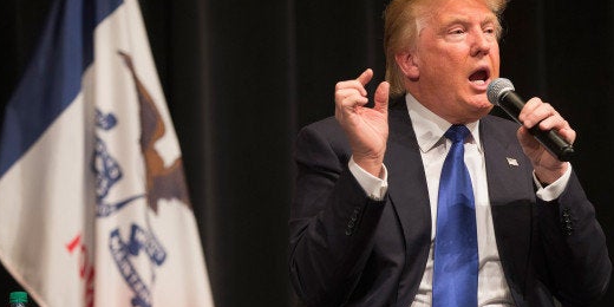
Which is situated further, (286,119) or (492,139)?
(286,119)

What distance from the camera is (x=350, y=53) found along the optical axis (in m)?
7.33

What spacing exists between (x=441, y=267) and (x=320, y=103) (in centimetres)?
241

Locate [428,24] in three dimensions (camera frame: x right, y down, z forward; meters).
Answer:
(0.32, -0.34, 5.51)

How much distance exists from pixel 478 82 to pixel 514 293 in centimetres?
65

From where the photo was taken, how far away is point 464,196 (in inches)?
200

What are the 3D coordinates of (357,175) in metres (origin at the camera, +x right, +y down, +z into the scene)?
(0.11, 0.05, 4.66)

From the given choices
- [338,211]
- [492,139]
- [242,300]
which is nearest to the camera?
[338,211]

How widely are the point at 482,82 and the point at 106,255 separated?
1057 mm

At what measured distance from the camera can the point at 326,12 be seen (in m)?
7.34

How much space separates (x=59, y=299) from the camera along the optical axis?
5.14m

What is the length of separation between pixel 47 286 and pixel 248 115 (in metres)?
2.01

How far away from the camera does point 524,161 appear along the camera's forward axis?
5.41 metres

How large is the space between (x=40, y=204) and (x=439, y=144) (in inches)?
40.5

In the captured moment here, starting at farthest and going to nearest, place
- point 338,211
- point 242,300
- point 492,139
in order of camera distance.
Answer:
point 242,300, point 492,139, point 338,211

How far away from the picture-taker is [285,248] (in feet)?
23.1

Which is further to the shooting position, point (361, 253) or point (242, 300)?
point (242, 300)

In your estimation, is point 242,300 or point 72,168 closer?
point 72,168

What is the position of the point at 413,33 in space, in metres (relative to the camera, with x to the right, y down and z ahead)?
(0.29, -0.32, 5.58)

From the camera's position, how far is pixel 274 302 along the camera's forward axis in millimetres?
6996

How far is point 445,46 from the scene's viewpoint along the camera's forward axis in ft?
17.7

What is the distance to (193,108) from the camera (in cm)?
686

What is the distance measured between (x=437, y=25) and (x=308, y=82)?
5.96ft
